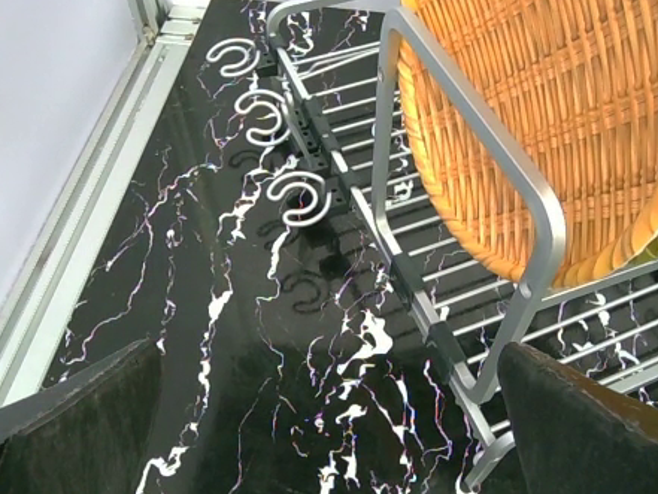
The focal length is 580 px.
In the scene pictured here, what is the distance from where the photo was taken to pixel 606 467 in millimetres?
90

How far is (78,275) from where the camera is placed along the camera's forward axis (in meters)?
0.48

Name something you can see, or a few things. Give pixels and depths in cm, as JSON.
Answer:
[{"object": "orange plate", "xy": [564, 72], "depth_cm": 21.2}, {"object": "rack", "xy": [543, 214], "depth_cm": 20.2}]

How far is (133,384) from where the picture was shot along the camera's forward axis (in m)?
0.13

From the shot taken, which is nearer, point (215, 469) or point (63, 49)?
point (215, 469)

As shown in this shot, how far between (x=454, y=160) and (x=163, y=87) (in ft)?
1.38

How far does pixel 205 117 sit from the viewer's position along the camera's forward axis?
1.901 ft

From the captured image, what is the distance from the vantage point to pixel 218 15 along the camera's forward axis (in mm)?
677

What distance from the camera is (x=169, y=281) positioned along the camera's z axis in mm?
471

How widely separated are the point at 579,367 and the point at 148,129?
0.44 meters

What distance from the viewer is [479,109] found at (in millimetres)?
230

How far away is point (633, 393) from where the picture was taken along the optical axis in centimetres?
41.3

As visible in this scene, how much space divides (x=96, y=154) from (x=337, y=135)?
0.24 meters

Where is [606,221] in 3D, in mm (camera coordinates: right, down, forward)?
(98, -9, 202)

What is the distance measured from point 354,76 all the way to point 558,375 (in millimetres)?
539

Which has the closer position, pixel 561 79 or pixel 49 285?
pixel 561 79

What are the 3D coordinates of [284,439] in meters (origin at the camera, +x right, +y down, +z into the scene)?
(-0.031, 0.134, 0.397)

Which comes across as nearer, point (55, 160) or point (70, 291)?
point (70, 291)
